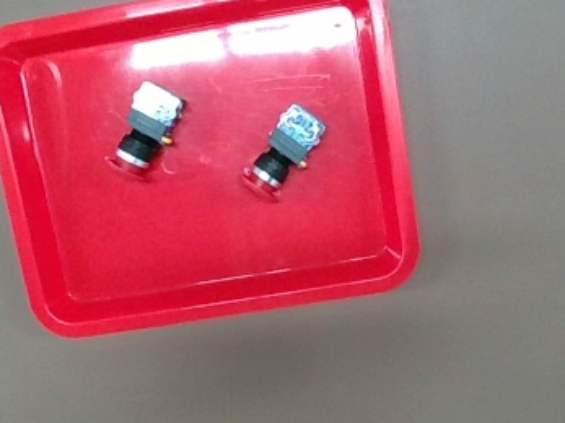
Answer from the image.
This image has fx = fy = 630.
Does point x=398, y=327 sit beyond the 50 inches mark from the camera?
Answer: no
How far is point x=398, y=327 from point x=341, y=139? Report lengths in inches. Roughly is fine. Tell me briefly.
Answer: About 7 inches.
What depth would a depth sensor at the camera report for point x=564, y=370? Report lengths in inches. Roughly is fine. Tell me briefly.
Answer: Roughly 22 inches from the viewpoint.
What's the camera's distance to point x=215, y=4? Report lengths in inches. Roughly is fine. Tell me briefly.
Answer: Depth: 20 inches.
